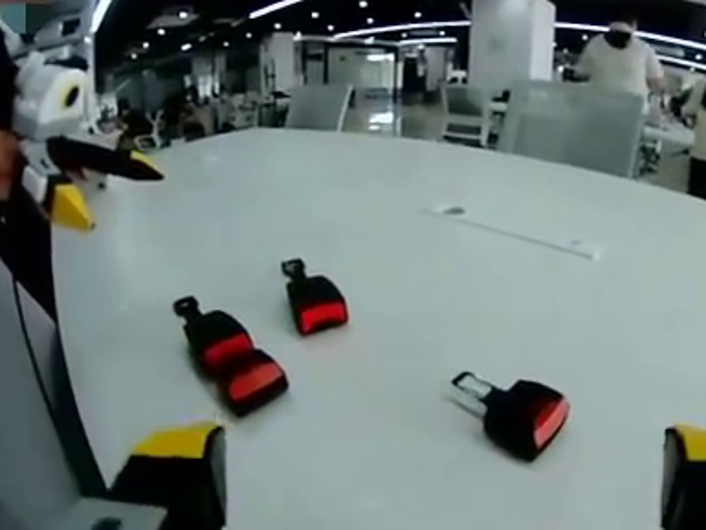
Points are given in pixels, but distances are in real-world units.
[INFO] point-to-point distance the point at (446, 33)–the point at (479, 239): 6.39 m
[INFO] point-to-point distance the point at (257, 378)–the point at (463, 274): 0.27 m
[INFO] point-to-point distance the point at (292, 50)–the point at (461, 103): 4.38 m
